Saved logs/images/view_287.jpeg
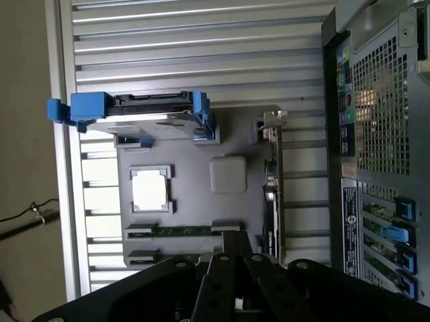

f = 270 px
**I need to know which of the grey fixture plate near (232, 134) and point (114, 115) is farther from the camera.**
grey fixture plate near (232, 134)

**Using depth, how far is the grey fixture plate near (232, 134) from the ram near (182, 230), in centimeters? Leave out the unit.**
13.9

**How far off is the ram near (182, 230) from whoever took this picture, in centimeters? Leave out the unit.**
33.9

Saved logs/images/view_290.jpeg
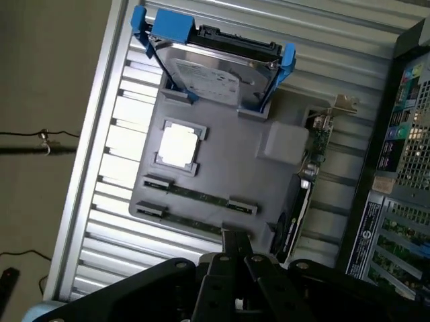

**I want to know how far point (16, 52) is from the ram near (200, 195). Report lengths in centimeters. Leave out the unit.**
151.1

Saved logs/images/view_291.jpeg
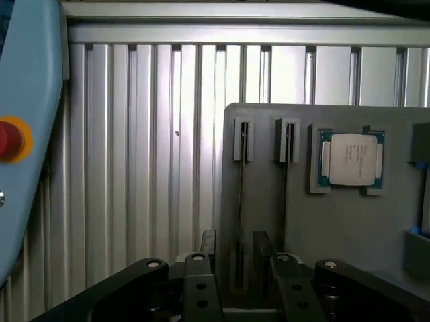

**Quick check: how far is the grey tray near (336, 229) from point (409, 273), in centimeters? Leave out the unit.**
7.6

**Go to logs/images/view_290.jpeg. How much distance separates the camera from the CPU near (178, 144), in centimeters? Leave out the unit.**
32.8

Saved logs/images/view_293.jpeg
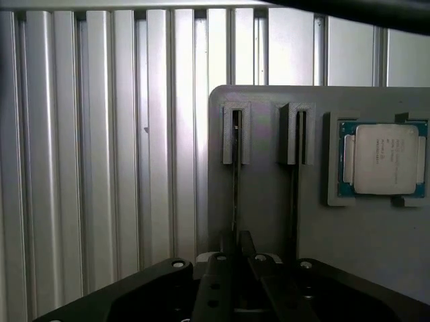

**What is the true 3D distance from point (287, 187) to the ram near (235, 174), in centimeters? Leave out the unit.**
3.5

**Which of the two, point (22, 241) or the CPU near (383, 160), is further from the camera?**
point (22, 241)

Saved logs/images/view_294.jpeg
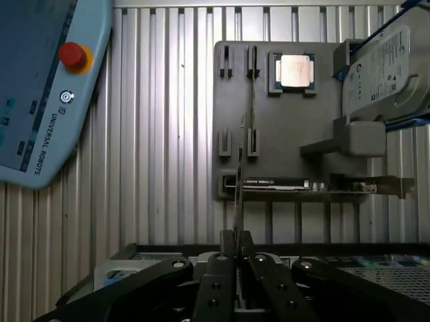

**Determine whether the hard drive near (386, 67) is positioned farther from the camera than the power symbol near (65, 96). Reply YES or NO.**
NO

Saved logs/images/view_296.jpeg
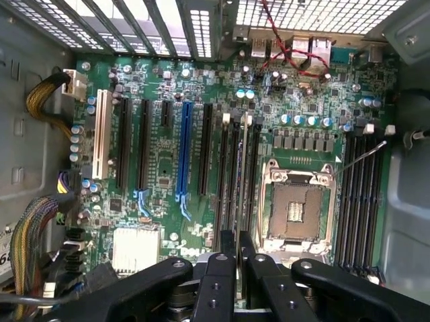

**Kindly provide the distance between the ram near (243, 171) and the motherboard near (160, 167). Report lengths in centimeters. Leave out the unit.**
8.3

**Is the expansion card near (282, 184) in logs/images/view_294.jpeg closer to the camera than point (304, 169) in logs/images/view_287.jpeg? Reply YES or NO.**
YES

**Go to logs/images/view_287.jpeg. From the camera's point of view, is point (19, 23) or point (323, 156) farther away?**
point (19, 23)

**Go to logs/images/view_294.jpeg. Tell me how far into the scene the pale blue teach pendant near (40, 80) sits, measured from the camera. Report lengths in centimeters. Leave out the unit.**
33.3

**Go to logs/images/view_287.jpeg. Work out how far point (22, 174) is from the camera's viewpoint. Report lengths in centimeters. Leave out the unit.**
134.7

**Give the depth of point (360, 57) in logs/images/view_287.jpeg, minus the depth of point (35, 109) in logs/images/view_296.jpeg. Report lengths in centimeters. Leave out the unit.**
6.2

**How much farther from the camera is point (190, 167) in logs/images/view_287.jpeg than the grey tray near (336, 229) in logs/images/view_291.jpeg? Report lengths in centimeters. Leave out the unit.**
11.5

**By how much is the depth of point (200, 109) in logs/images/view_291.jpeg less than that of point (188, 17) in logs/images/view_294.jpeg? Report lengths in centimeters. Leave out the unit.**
12.9

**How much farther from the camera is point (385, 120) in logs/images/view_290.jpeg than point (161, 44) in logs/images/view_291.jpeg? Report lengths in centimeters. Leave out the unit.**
7.6

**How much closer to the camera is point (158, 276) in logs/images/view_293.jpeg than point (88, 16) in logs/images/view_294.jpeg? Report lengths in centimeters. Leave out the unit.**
23.7

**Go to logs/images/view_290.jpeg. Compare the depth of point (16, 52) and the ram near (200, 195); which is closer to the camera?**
ram near (200, 195)

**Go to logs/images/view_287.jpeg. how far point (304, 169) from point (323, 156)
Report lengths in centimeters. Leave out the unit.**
2.9

